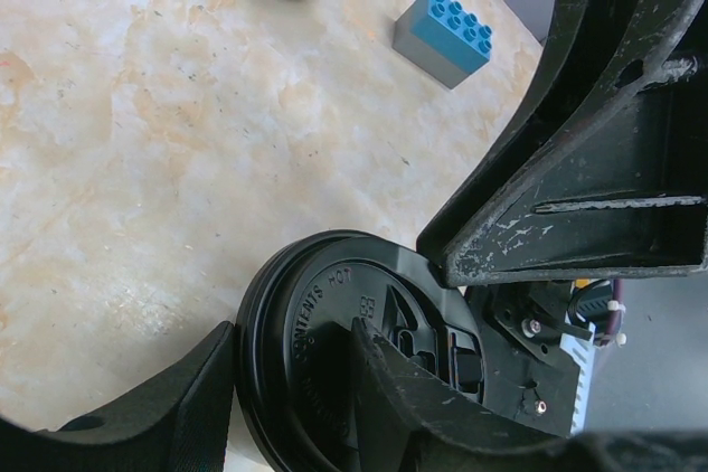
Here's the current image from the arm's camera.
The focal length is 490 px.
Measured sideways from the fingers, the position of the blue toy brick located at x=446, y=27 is 11 centimeters right.
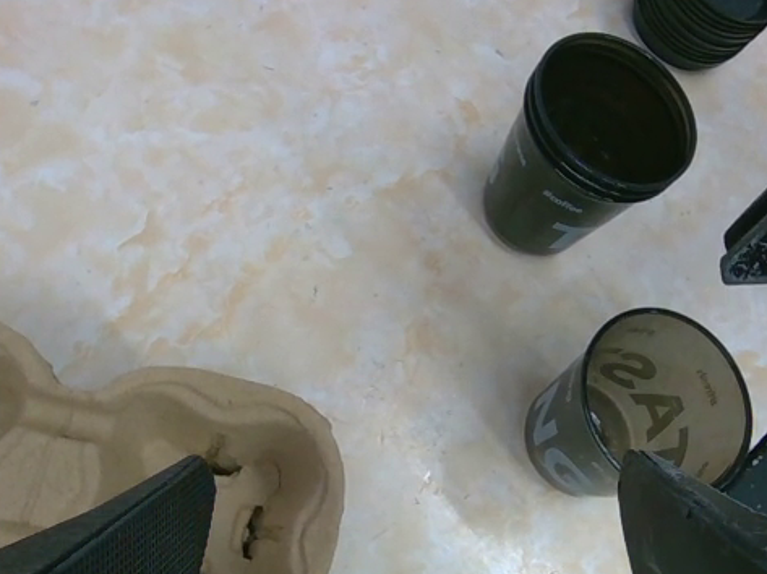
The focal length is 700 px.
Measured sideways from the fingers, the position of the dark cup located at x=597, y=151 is 9 centimeters right.
